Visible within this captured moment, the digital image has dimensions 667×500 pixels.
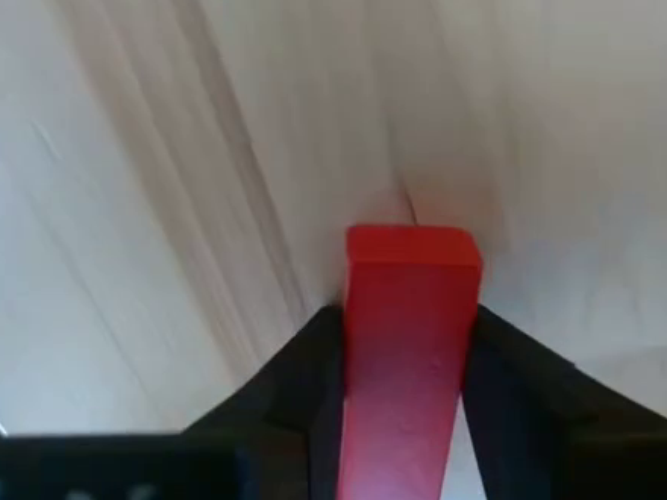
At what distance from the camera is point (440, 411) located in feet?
0.30

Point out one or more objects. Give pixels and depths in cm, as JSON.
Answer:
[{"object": "red block", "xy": [405, 350], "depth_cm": 8.6}]

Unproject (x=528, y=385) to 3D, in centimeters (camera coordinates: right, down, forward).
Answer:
(2.7, 1.9, 6.6)

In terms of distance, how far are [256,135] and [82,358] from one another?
7.0 cm

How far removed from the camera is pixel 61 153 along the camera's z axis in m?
0.09

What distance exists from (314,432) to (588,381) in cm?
3.9

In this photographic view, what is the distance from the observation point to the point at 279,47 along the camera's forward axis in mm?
81

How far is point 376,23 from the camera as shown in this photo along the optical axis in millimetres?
78

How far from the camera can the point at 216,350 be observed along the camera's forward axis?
4.42 inches

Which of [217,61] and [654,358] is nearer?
[217,61]

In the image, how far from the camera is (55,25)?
0.266ft

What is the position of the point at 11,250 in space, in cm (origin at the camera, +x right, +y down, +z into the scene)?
(-6.7, 0.0, 10.3)

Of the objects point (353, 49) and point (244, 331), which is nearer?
point (353, 49)

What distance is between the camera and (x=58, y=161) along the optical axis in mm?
92

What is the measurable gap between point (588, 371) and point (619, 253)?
31 millimetres

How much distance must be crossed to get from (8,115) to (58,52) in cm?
1.6

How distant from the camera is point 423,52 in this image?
7.9cm
